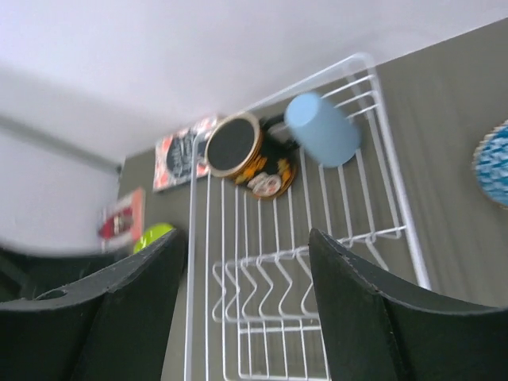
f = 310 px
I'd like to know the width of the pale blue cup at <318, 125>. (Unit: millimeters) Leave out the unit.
70
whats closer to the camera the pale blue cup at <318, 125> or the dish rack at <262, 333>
pale blue cup
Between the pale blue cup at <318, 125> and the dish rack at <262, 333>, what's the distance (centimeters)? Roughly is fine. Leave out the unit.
32
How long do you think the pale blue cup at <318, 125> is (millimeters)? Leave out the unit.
120
